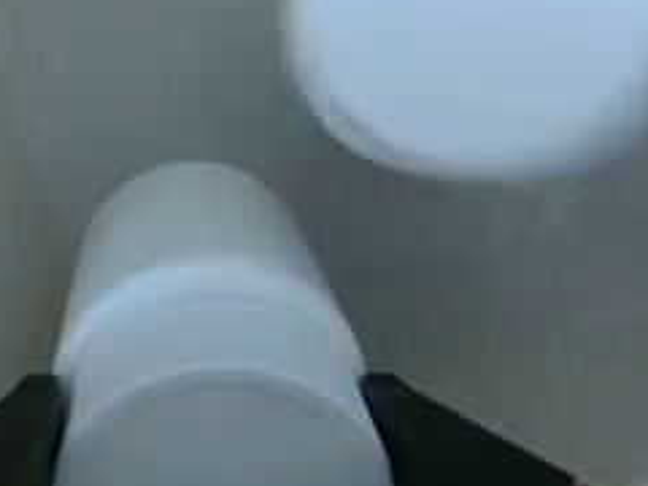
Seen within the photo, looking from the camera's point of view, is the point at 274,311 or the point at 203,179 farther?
the point at 203,179

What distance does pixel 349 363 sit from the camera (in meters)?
0.098

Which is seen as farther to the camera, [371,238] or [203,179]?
[371,238]

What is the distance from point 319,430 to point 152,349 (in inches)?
0.71

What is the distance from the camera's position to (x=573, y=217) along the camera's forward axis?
0.162m

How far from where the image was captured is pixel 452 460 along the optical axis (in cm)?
8.4

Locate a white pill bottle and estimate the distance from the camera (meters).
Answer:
(206, 444), 0.083 meters

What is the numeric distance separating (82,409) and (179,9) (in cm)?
9.2

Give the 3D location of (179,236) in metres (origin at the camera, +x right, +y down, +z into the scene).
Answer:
(-0.019, -0.001, 0.110)

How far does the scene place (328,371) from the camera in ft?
0.294

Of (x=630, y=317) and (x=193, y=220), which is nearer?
(x=193, y=220)

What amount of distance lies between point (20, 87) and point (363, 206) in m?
0.066

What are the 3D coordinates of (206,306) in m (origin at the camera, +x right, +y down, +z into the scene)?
(-0.013, 0.007, 0.093)

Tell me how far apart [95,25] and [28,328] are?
0.188 feet

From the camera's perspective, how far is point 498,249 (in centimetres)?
16.3

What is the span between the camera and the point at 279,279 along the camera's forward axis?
0.101m

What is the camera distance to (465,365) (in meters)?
0.166

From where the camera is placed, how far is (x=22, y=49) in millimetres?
156
